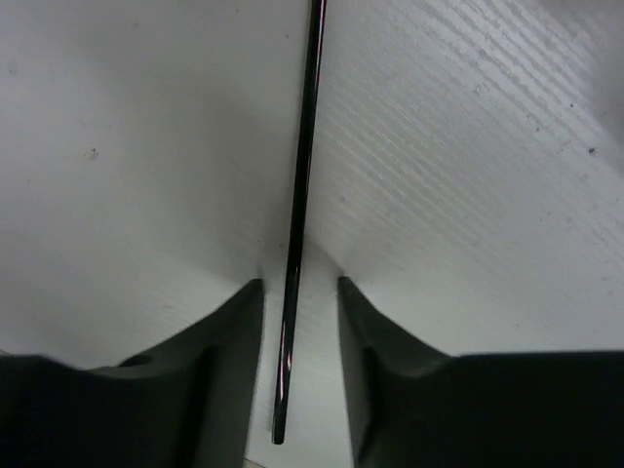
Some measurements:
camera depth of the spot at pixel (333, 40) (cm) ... 11.0
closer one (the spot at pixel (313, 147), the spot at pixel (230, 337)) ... spot at pixel (230, 337)
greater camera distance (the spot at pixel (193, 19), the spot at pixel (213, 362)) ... spot at pixel (193, 19)
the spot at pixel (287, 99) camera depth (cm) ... 11.8
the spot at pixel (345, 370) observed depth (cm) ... 12.2
